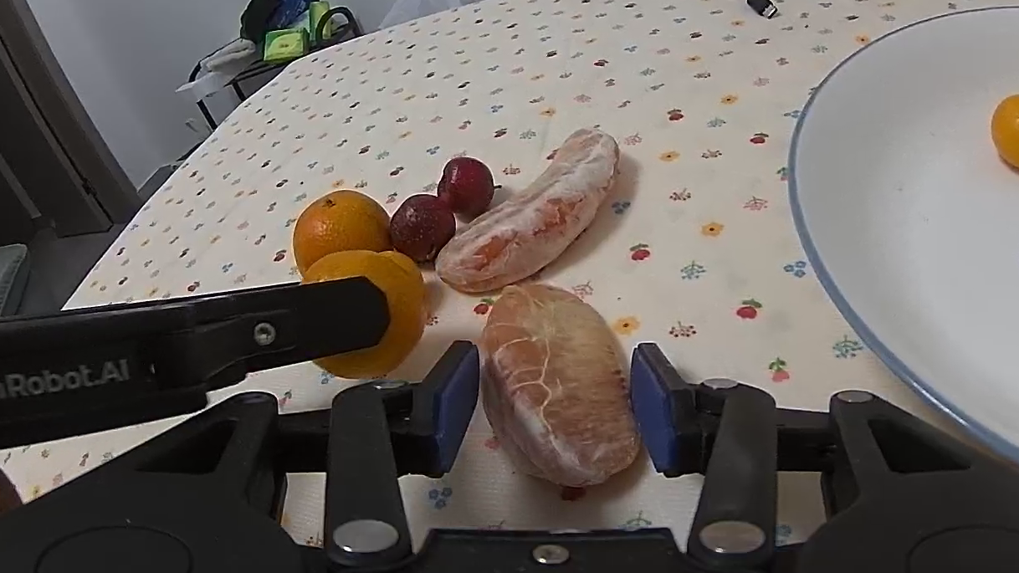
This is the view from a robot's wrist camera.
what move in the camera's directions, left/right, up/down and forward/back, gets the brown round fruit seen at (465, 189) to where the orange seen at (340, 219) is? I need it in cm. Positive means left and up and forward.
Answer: [+4.6, -1.2, -2.0]
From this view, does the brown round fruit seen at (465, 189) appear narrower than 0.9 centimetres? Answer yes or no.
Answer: no
